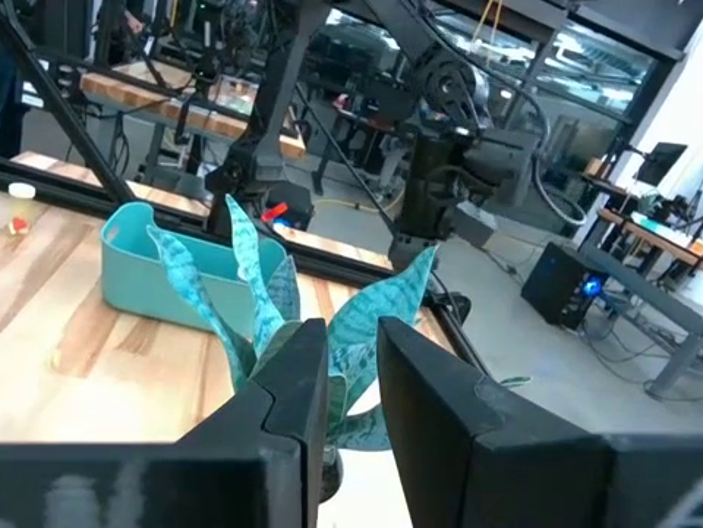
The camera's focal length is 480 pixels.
Q: For this image, is the spot at [609, 321] less than 8 m away from the camera?
A: yes
Q: How far away from the viewer does the spot at [287, 407] sit?
A: 0.07 m
Q: Range to the spot at [139, 52]?
A: 1.77 m
Q: How far off is the spot at [608, 264] from the spot at [15, 324]?
A: 3.66 m
Q: Need depth of the spot at [608, 264] from the camera.
A: 3.44 m
